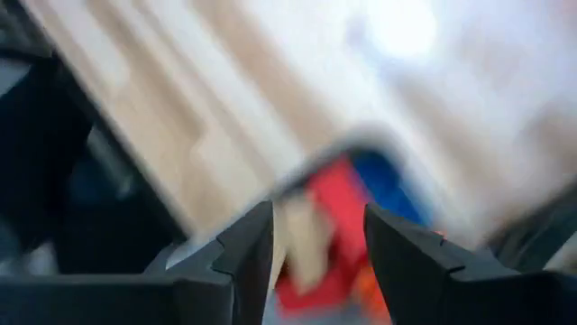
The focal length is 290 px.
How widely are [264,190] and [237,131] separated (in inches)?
2.44

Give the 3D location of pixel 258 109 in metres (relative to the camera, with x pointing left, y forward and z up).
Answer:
(0.033, 0.275, 0.051)

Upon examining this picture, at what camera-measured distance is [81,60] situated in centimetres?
30.8

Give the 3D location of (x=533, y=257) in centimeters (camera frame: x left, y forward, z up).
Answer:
(-16.1, 19.5, -6.3)

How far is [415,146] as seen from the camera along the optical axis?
0.250 metres

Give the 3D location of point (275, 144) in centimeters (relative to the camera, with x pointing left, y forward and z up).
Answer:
(1.7, 27.6, 1.8)

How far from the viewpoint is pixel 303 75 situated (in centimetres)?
26.3

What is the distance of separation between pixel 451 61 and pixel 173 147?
0.267 metres

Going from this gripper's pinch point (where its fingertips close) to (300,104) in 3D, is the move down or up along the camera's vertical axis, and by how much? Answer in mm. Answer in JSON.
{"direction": "up", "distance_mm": 73}

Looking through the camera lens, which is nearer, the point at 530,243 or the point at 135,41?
the point at 530,243

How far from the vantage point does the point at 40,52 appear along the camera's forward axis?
31.3cm

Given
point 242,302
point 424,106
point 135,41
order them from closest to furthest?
point 242,302 < point 424,106 < point 135,41

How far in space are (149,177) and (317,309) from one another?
8.37 inches

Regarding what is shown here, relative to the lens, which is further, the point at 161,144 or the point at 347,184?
the point at 161,144

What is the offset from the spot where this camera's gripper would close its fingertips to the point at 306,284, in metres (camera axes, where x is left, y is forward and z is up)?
(0.001, 0.123, -0.077)

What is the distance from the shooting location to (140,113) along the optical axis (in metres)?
0.301

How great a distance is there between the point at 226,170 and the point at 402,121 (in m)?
0.169

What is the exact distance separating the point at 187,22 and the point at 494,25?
0.876 ft

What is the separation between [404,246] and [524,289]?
0.034m

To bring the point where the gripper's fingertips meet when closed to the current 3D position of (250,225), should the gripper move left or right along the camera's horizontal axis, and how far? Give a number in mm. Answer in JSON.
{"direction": "left", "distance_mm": 23}

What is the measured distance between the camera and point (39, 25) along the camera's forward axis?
31.4cm

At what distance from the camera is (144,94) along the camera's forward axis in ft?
0.976

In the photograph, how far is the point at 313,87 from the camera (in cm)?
26.2

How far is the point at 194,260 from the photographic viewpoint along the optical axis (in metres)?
0.064

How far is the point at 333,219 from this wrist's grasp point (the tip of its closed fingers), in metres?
0.103

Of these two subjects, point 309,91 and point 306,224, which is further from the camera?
point 309,91

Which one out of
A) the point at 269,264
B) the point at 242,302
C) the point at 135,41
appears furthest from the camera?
the point at 135,41
